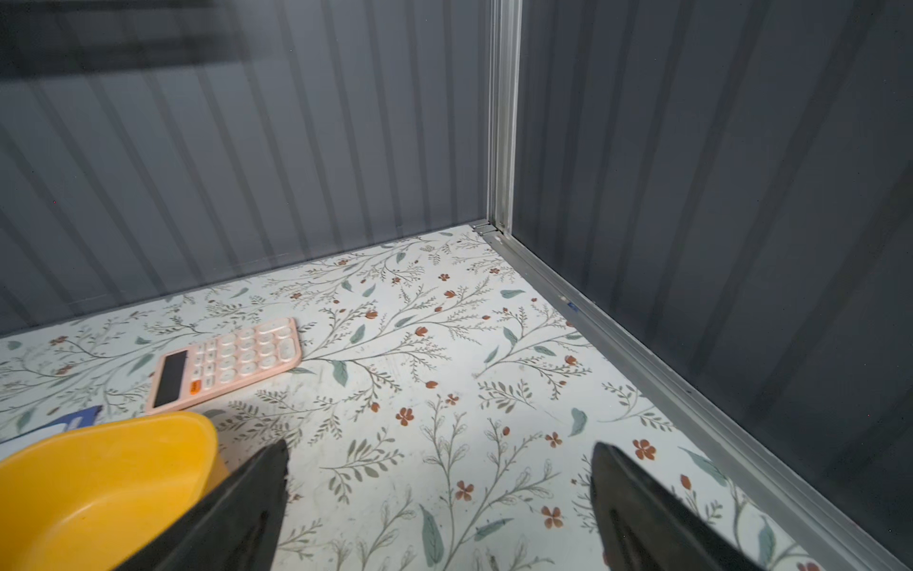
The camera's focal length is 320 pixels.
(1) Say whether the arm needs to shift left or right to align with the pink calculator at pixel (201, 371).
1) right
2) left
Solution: 2)
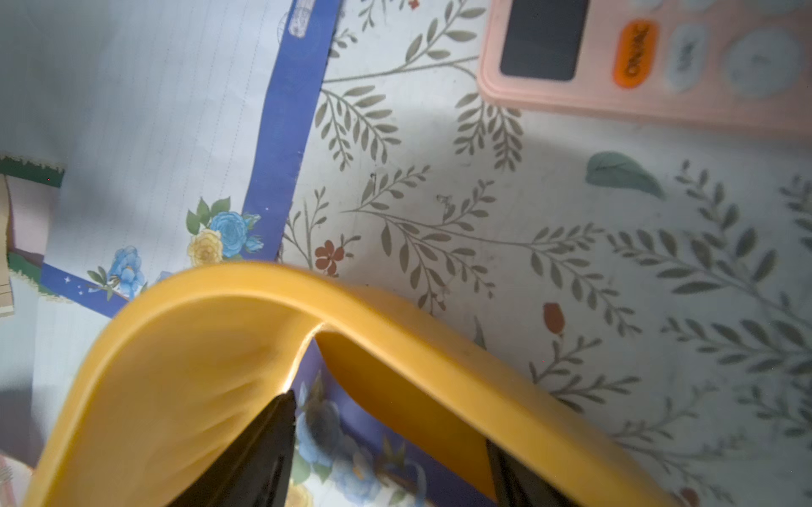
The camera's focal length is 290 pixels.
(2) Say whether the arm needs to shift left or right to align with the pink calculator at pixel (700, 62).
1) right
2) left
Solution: 1)
